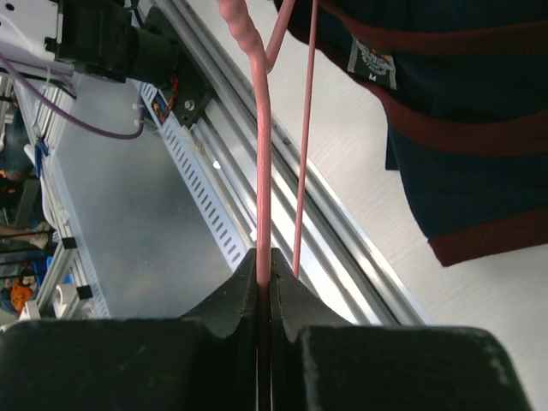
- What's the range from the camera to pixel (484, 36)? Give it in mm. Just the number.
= 155
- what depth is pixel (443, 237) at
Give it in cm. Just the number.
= 18.0
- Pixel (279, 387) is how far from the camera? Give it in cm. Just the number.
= 6.1
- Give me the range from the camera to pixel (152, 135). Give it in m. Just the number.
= 0.510
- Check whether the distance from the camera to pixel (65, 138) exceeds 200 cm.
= No
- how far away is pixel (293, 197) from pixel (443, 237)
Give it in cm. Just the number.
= 17.7
